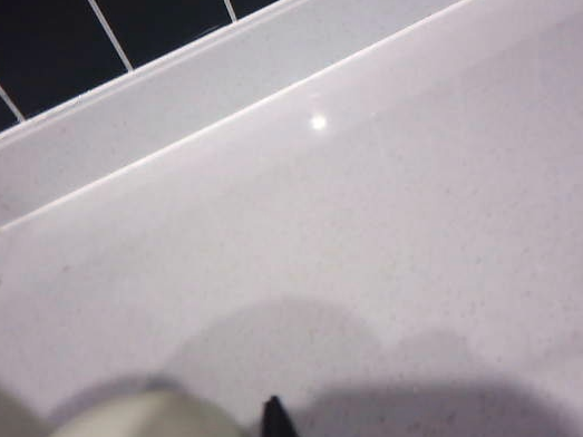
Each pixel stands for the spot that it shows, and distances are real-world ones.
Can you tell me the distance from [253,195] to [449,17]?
0.210 meters

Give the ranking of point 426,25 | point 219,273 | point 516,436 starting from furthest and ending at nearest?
point 426,25 → point 219,273 → point 516,436

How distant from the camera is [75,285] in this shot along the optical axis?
27.0cm

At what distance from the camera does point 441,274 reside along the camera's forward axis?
198 millimetres

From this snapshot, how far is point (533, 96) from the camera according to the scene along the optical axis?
0.267 meters

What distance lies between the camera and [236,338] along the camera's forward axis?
206 mm

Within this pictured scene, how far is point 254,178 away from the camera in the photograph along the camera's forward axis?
29.5 cm

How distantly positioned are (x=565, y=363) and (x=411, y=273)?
0.062 metres

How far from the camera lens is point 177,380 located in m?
0.199

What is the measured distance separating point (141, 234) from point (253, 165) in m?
0.078

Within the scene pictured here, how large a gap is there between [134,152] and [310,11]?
0.154 m

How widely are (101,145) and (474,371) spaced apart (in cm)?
27.6

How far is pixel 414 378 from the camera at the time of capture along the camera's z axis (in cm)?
16.9

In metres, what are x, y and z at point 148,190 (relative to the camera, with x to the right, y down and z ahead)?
(-0.092, -0.018, 0.325)

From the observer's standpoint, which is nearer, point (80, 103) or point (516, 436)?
point (516, 436)

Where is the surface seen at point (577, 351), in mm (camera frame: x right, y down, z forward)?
(88, 41, 158)

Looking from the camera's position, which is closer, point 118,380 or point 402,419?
point 402,419

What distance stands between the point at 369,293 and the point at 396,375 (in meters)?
0.038

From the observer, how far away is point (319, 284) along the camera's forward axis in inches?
8.44

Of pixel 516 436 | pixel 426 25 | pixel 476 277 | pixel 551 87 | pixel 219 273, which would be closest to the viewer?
pixel 516 436

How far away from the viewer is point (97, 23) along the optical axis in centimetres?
32.0

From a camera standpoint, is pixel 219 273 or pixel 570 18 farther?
pixel 570 18

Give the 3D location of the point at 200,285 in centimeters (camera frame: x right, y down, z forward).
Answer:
(-4.3, 3.2, 23.8)
